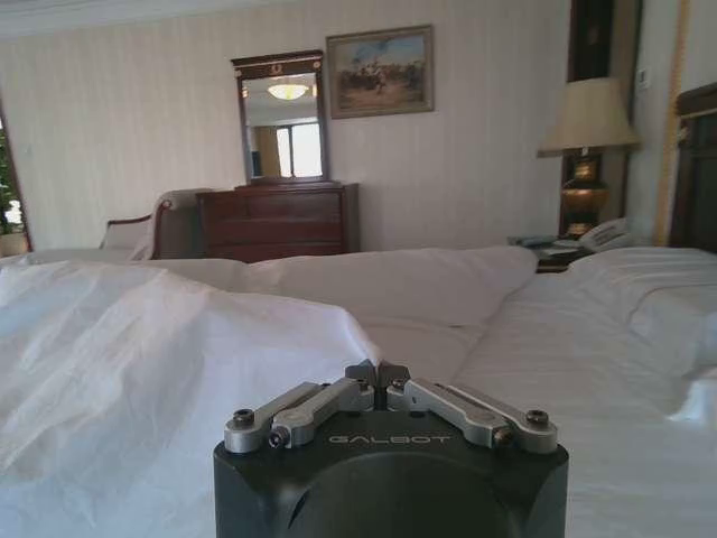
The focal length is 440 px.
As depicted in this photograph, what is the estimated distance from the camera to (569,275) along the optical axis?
1.518 meters

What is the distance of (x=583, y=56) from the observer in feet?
9.420

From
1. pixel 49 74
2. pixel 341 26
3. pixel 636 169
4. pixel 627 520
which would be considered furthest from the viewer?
pixel 49 74

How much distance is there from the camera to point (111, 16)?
3.545 meters

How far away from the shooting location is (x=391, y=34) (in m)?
3.193

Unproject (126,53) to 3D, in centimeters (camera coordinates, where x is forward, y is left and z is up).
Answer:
(359.6, 188.0, 180.8)

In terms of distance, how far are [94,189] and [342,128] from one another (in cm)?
234.6

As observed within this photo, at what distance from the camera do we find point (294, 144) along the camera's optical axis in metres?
3.507

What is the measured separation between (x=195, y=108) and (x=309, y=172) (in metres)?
1.097

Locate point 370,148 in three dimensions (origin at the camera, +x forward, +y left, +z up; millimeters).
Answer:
(3426, -131, 962)

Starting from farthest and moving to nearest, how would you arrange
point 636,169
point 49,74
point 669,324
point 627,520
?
point 49,74
point 636,169
point 669,324
point 627,520

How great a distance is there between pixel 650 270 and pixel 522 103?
2349mm

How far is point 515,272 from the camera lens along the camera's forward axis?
140.6 centimetres

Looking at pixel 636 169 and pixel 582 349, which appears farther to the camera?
pixel 636 169

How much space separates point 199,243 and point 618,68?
3044mm

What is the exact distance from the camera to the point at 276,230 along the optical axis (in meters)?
3.226

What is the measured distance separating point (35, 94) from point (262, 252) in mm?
2618

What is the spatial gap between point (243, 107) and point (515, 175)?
2.174m

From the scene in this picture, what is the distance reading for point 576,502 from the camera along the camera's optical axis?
1.709 feet

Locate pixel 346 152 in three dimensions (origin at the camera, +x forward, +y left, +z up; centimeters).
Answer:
(346.7, 5.3, 93.8)

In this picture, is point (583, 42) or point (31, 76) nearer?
point (583, 42)

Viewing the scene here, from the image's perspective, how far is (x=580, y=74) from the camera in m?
2.890

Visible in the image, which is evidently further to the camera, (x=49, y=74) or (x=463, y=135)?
(x=49, y=74)
